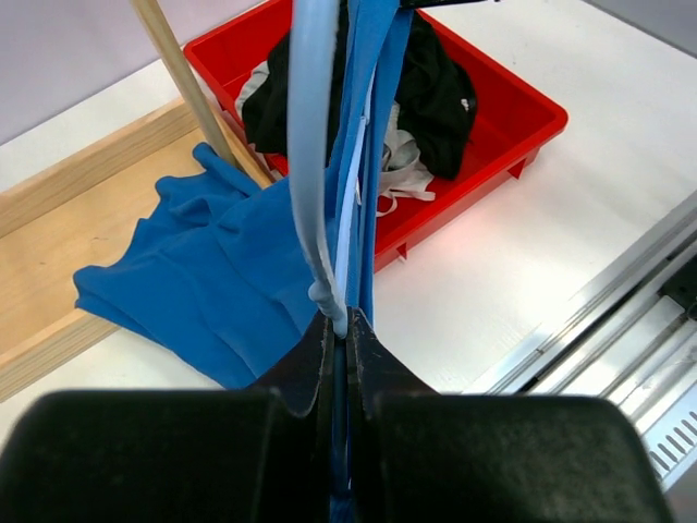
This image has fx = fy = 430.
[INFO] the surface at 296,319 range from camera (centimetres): 42.2
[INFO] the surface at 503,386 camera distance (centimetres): 41.7
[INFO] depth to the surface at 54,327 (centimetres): 44.1
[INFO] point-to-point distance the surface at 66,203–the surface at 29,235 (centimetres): 6.2
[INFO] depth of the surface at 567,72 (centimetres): 59.8
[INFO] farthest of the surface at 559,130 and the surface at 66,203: surface at 66,203
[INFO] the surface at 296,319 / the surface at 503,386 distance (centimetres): 21.5
